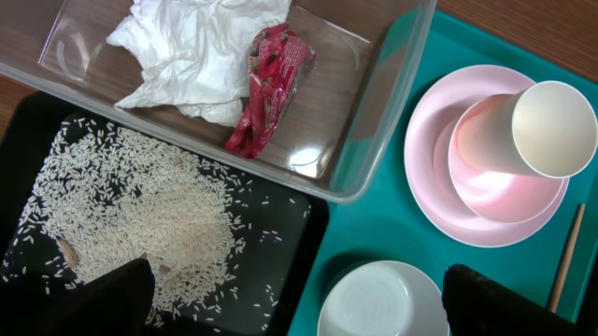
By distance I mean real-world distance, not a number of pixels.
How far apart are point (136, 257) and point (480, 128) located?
0.335m

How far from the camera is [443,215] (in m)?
0.311

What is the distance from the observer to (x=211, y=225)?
292 mm

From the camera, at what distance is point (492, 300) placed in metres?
0.072

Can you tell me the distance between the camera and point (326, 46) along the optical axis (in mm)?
311

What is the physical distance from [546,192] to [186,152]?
0.354 metres

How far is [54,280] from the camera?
10.84 inches

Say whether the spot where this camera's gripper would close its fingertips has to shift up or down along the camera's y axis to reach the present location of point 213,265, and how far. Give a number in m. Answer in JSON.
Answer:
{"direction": "down", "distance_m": 0.060}

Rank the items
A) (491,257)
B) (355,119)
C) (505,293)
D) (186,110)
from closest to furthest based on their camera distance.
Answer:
(505,293) → (186,110) → (355,119) → (491,257)

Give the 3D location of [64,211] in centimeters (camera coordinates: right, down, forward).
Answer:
(-21.6, 3.9, 27.6)

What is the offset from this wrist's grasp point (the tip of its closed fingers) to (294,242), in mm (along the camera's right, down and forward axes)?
(-4, 39, 208)

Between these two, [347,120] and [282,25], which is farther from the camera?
[347,120]

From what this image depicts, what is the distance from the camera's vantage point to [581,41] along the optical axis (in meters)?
0.355

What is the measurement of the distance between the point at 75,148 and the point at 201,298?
18.3 cm

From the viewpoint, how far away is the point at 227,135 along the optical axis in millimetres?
295

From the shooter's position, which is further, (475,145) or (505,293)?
(475,145)

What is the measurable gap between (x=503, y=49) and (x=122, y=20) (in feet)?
1.293

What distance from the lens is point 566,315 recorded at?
327 millimetres

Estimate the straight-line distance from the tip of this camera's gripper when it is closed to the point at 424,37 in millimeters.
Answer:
204

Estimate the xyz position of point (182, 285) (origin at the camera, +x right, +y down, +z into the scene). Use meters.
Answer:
(-0.112, 0.111, 0.288)

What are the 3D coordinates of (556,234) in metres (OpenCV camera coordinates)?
(0.289, 0.074, 0.338)

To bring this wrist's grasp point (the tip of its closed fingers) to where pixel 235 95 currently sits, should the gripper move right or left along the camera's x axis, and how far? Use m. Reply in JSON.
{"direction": "left", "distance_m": 0.057}

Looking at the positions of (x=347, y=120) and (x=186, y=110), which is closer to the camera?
(x=186, y=110)

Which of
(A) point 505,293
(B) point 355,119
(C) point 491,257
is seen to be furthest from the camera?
(C) point 491,257

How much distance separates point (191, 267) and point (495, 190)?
0.323 m

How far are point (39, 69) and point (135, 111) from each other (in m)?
0.094

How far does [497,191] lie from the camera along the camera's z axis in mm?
321
